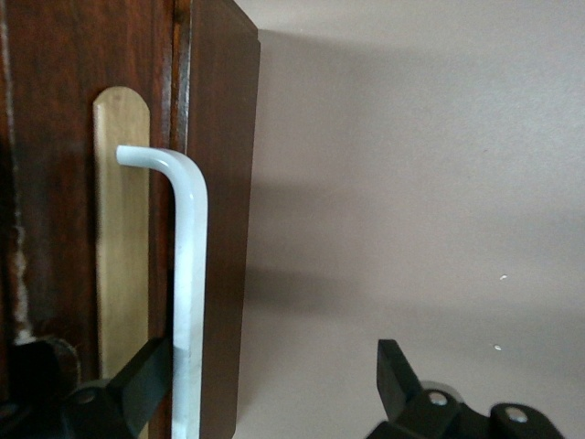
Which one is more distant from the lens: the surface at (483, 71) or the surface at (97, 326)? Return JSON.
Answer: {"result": "surface at (483, 71)"}
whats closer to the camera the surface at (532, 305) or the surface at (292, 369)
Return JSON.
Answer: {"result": "surface at (532, 305)"}
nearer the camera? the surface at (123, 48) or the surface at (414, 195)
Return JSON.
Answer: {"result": "surface at (123, 48)"}
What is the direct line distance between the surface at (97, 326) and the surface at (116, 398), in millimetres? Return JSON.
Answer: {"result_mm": 35}
